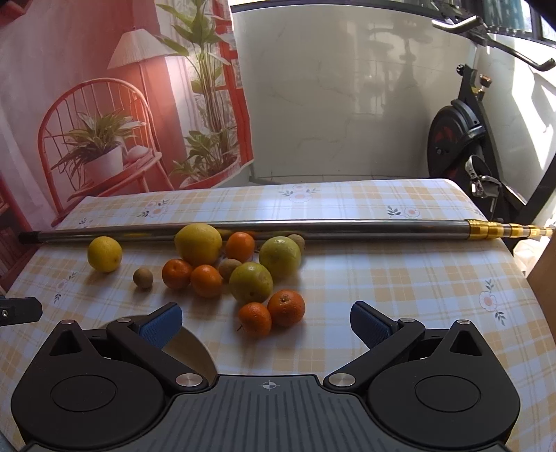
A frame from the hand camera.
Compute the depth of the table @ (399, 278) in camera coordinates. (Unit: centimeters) 27.5 cm
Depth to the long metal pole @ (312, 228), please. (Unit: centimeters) 32.8 cm
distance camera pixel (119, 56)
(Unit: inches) 21.7 in
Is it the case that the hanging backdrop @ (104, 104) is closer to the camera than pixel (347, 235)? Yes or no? No
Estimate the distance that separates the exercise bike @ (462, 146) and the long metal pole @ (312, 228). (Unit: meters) 0.896 m
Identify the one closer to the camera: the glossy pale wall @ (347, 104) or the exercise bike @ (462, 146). The exercise bike
